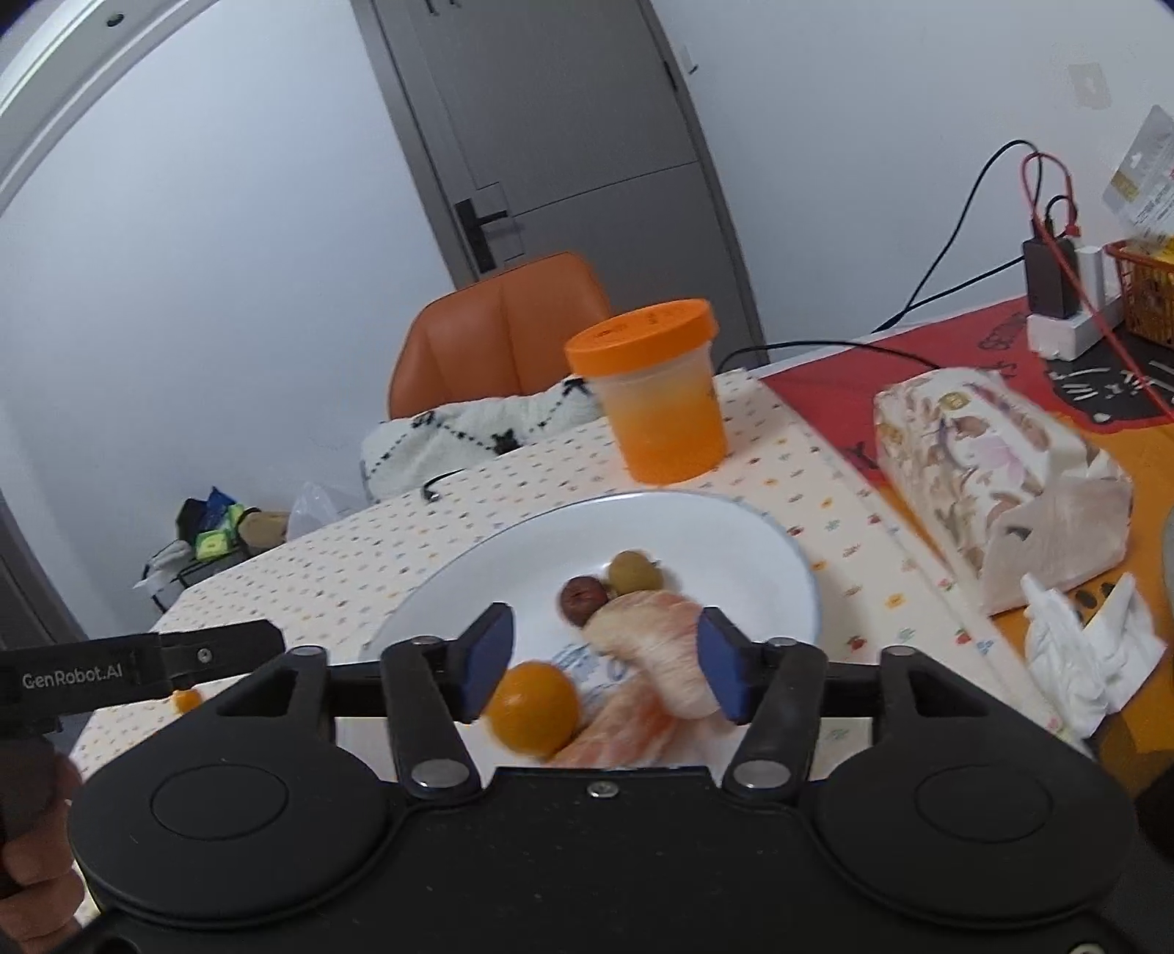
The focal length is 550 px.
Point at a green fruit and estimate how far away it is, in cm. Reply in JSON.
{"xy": [633, 573], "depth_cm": 25.6}
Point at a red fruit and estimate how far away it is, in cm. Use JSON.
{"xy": [582, 599], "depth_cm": 25.5}
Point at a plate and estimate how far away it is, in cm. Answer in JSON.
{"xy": [778, 558], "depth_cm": 21.5}
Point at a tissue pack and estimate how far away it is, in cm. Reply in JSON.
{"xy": [999, 492], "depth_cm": 16.8}
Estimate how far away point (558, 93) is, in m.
1.37
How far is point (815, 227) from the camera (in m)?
1.12
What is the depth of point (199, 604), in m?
0.49
